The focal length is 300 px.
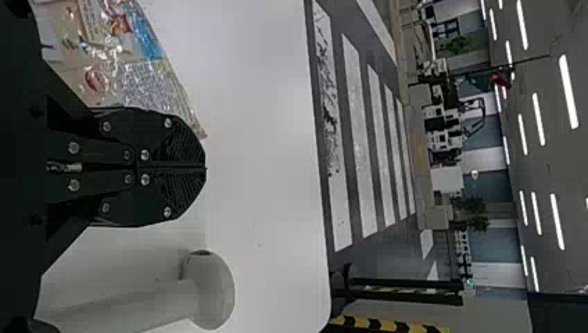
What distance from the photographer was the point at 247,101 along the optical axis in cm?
45.3

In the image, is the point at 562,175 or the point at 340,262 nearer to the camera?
the point at 340,262

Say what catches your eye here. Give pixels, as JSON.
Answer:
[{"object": "beige bag", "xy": [114, 58]}]

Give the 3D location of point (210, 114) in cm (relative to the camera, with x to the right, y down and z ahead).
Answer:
(-11.2, -6.4, 38.2)

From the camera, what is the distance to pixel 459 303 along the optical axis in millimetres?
1870

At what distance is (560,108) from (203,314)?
24.044ft

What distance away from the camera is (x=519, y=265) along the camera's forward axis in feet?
39.917

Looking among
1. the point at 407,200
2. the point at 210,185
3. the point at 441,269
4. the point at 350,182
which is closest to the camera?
the point at 210,185

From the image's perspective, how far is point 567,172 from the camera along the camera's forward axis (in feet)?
18.466

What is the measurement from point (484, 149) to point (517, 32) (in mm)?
6437

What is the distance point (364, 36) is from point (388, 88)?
132.9 cm

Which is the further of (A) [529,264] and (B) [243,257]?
(A) [529,264]

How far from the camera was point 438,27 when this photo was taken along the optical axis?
45.406 feet

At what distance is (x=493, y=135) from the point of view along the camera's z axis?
12.901 metres

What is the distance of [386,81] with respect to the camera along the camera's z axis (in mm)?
5111

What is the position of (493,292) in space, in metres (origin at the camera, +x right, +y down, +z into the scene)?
(8.166, 5.340, 12.555)

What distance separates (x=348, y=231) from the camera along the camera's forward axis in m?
2.771

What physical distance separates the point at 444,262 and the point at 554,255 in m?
2.876
